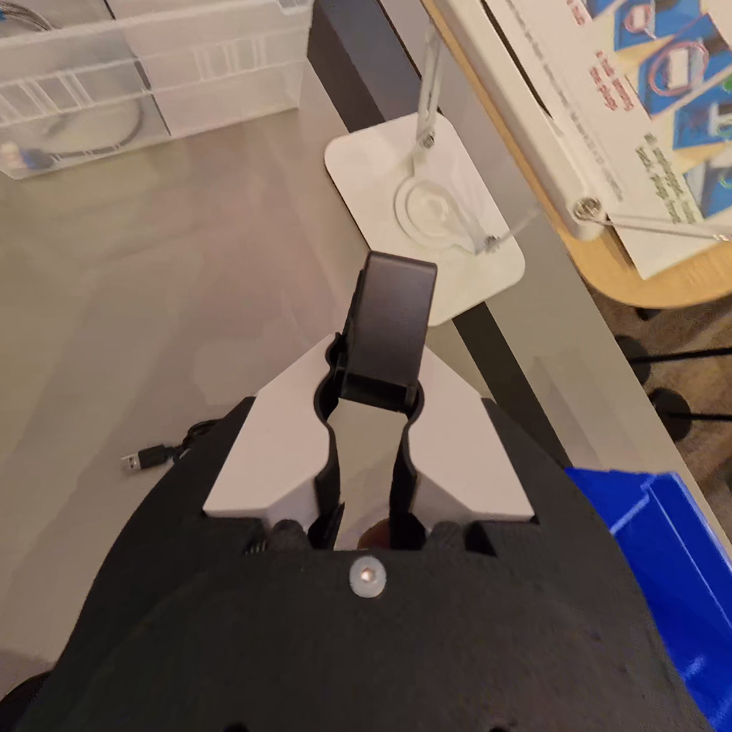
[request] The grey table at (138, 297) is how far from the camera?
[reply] I'd say 27.3 cm.
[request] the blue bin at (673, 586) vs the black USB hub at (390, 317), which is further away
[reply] The blue bin is further away.
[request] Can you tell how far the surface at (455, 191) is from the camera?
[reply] The camera is 34.9 cm from the surface at (455, 191).
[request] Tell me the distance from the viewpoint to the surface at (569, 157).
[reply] That's 15.9 cm.
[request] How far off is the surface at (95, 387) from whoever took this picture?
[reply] Maybe 25.7 cm.
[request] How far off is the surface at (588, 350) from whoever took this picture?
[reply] The depth is 37.0 cm.
